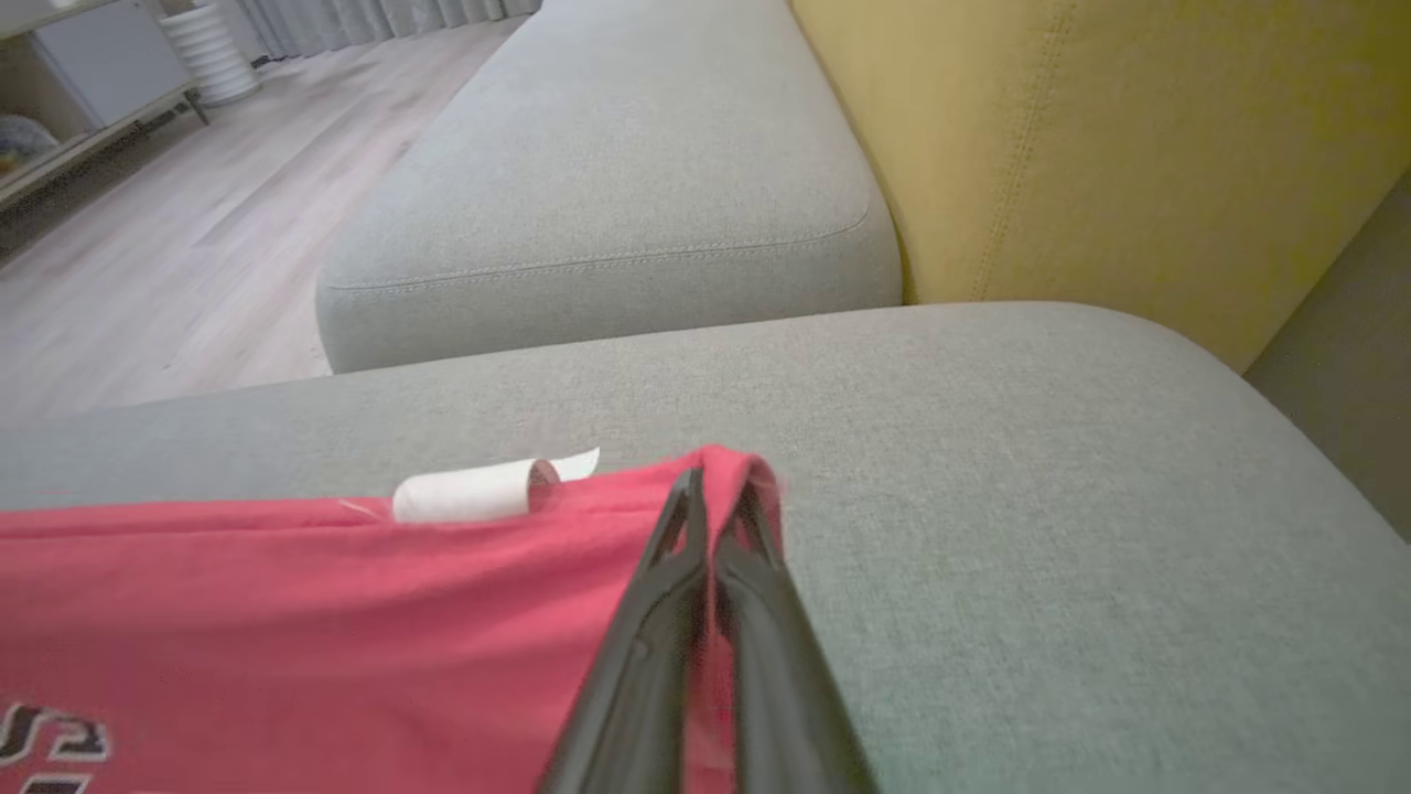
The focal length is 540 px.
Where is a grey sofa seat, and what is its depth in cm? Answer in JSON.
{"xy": [629, 194], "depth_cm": 47.5}
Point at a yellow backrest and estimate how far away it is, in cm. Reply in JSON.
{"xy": [1139, 156], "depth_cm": 32.5}
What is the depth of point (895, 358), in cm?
29.1
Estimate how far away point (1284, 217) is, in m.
0.351
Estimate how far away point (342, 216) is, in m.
1.359
